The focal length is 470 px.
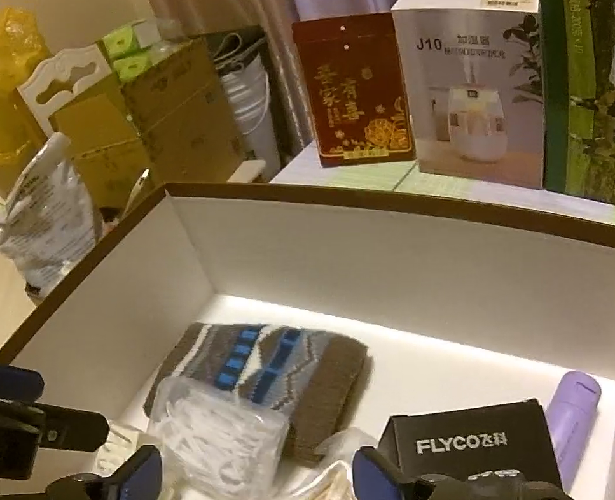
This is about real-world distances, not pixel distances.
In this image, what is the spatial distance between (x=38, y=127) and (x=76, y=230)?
368 mm

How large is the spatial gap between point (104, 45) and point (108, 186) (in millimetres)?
452

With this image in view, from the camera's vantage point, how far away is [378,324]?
0.336 meters

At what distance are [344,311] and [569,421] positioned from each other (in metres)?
0.176

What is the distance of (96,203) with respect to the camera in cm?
106.3

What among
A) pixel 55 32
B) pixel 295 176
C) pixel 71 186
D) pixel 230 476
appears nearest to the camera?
pixel 230 476

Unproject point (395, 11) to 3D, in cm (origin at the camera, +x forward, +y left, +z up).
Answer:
(38.7, -8.2, 21.7)

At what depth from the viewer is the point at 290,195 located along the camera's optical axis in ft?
0.977

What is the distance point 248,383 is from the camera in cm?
29.4

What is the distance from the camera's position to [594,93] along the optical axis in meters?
0.340

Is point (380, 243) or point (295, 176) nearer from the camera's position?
point (380, 243)

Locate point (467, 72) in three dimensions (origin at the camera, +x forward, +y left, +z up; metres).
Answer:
(0.394, -0.146, 0.164)

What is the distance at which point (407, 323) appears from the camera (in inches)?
12.65

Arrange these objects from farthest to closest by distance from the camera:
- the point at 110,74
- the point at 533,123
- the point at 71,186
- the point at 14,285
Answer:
the point at 110,74 > the point at 14,285 > the point at 71,186 > the point at 533,123

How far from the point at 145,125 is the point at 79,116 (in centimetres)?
15.9

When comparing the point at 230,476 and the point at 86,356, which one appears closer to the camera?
the point at 230,476

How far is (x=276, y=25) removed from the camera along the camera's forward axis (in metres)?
1.312

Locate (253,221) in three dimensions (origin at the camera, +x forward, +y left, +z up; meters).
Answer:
(0.326, 0.037, 0.019)

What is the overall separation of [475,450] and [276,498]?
126 millimetres

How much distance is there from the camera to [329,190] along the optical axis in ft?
0.934

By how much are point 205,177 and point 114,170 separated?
239mm

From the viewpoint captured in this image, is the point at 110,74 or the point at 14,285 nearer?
the point at 14,285

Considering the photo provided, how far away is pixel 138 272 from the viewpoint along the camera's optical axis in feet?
1.078
